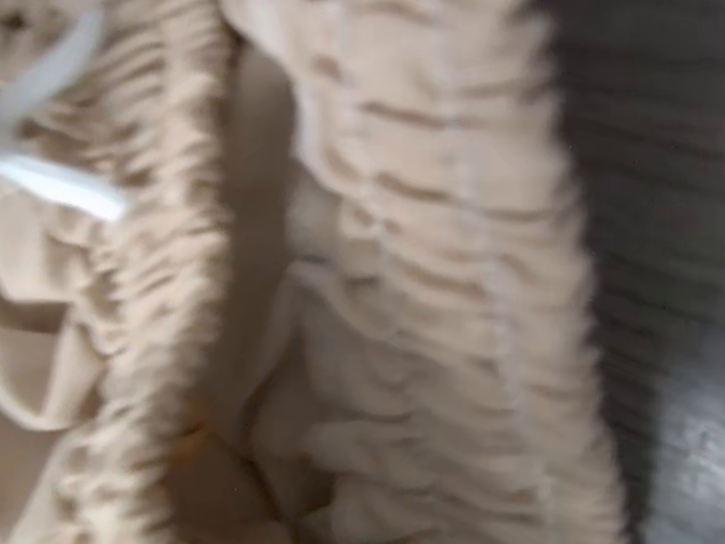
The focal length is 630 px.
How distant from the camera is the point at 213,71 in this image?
7.3cm

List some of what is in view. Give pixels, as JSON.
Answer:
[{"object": "waistband", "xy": [456, 304]}]

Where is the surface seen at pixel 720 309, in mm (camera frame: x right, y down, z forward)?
(39, 4, 67)

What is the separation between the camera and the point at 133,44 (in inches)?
2.98

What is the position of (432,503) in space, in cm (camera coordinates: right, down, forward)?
(1.0, 3.1, 8.5)

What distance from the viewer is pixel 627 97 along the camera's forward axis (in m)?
0.068

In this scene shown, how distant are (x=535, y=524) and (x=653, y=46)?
0.178 ft

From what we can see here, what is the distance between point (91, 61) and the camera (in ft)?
0.255

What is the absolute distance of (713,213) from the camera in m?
0.065

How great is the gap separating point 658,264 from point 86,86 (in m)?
0.068

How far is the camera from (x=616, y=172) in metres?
0.070

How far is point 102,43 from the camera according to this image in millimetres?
77

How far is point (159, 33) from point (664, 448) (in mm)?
74

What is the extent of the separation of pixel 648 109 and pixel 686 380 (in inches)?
1.15

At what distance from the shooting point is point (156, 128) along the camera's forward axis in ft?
0.250
